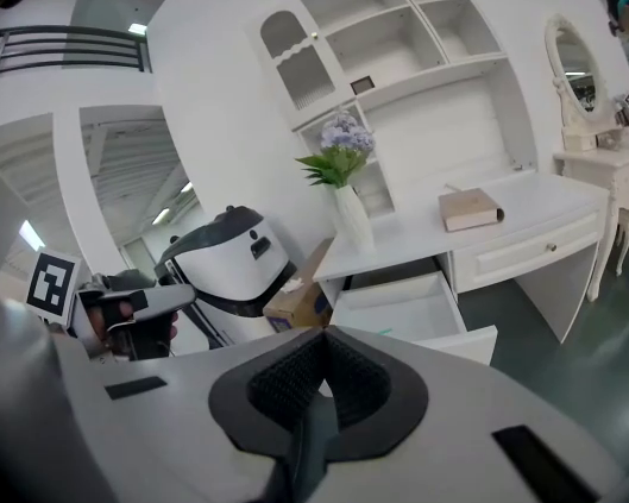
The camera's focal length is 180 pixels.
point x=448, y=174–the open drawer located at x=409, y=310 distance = 29.2 inches
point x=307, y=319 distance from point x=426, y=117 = 42.0 inches
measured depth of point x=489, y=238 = 12.5 inches
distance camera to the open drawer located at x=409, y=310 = 19.7 inches
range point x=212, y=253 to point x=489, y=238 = 37.3 inches
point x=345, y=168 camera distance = 16.9 inches
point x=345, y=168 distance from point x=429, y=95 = 28.8 inches
